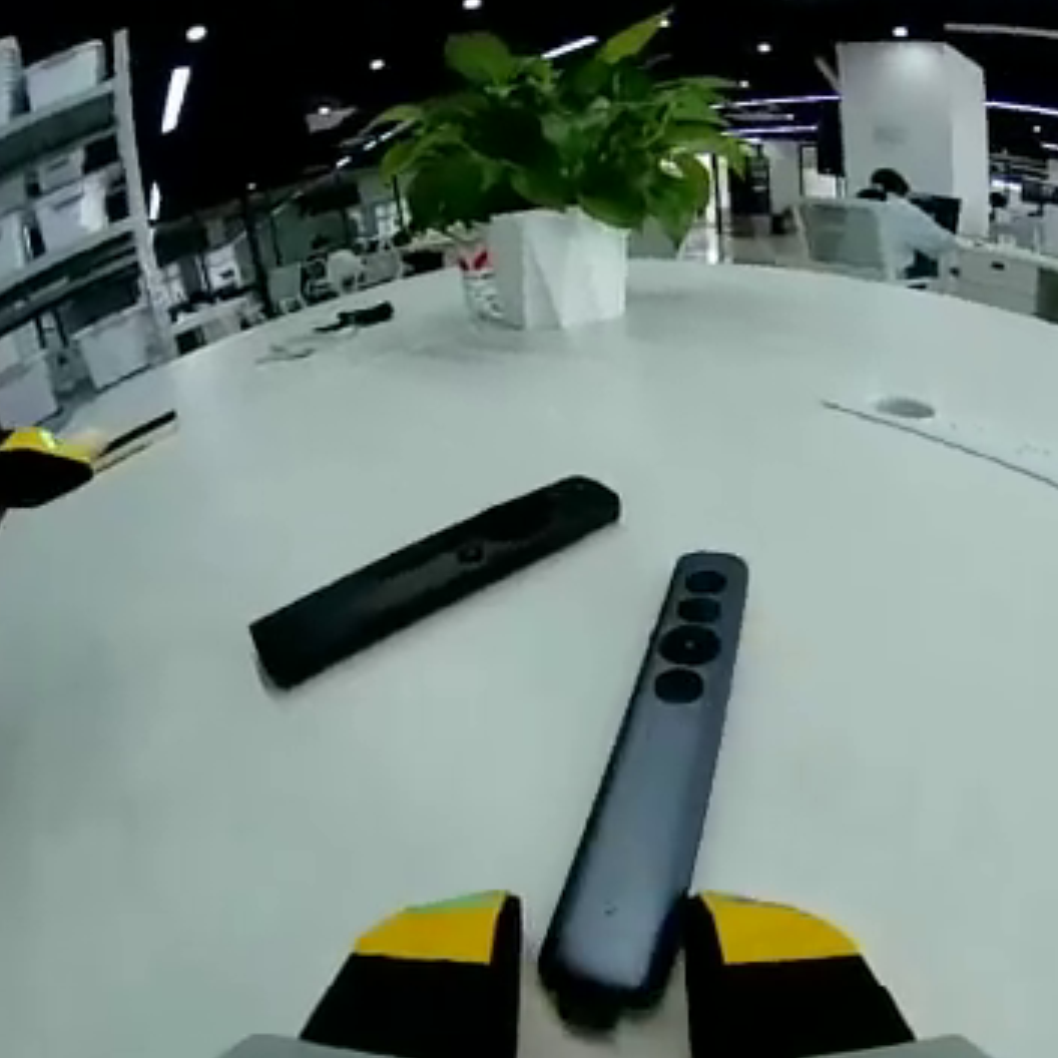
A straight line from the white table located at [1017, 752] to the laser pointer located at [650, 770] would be 10 centimetres long.
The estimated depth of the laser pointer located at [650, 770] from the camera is 14 centimetres.
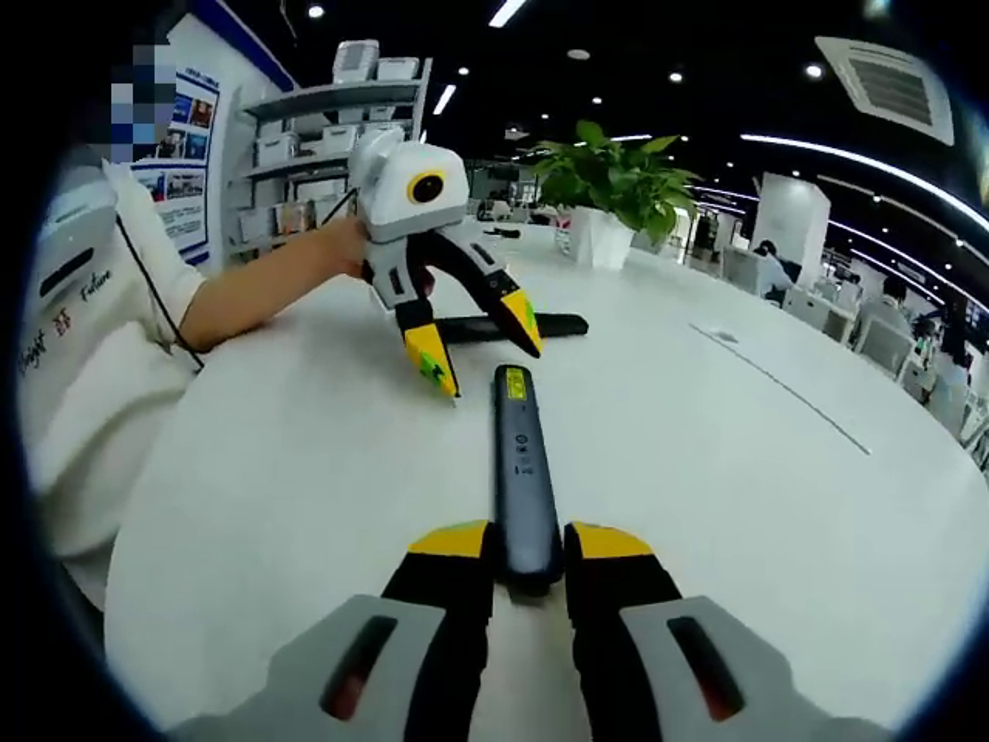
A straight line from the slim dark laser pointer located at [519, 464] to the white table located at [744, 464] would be 15 centimetres long.
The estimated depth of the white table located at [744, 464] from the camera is 17 centimetres.
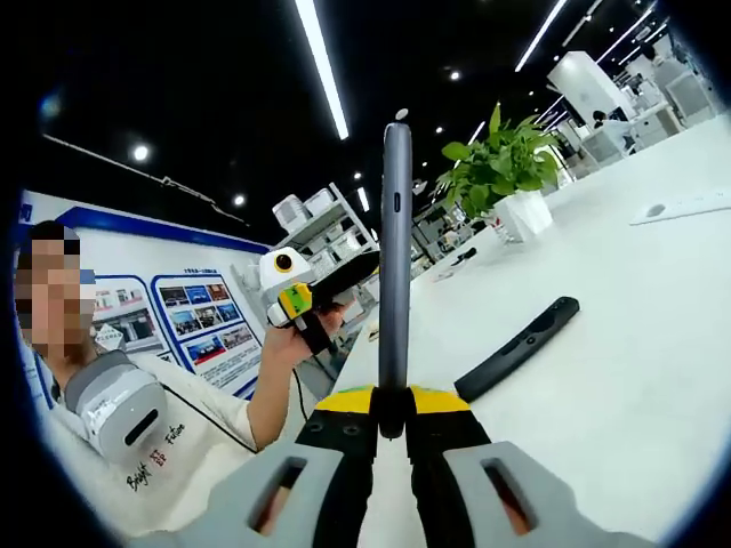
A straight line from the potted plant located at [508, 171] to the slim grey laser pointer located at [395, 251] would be 49 centimetres long.
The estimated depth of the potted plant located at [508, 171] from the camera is 44 centimetres.
